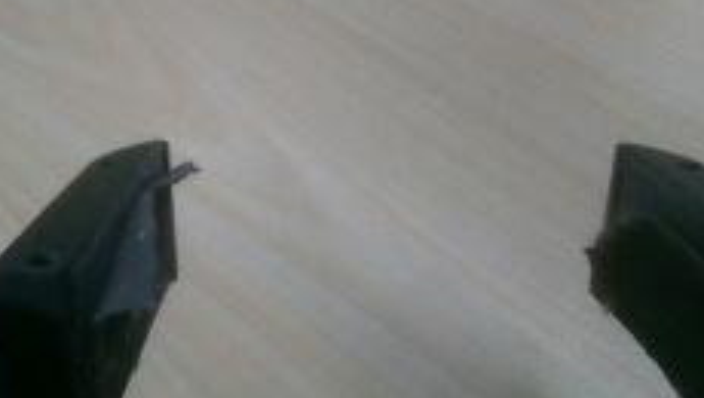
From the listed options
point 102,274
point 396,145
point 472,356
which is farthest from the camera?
point 396,145

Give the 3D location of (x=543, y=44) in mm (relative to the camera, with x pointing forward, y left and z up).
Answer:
(167, -48, 39)

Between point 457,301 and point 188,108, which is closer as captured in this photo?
point 457,301

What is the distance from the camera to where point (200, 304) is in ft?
0.469

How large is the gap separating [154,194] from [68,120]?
9.6cm

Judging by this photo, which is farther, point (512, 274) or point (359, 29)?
point (359, 29)

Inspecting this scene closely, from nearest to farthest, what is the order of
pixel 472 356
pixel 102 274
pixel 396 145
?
1. pixel 102 274
2. pixel 472 356
3. pixel 396 145

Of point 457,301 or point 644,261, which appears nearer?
point 644,261

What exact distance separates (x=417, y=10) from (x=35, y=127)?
10.5cm

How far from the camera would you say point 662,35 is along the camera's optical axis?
16.6 centimetres

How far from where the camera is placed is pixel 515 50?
0.167m

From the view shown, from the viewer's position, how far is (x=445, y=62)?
0.547ft

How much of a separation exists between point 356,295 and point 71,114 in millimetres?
88

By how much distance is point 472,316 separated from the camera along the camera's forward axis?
0.137 meters

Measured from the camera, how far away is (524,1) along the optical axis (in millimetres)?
174

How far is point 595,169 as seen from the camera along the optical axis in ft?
0.493

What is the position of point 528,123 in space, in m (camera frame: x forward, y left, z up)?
(0.157, -0.041, 0.018)

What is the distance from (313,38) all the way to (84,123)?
6.3 cm

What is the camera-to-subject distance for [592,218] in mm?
145

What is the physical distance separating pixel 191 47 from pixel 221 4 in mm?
16

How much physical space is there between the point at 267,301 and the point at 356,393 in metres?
0.026

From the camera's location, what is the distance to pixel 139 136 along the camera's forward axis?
0.536 ft

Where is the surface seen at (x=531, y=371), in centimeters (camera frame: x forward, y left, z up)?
(13.2, -3.4, -3.3)
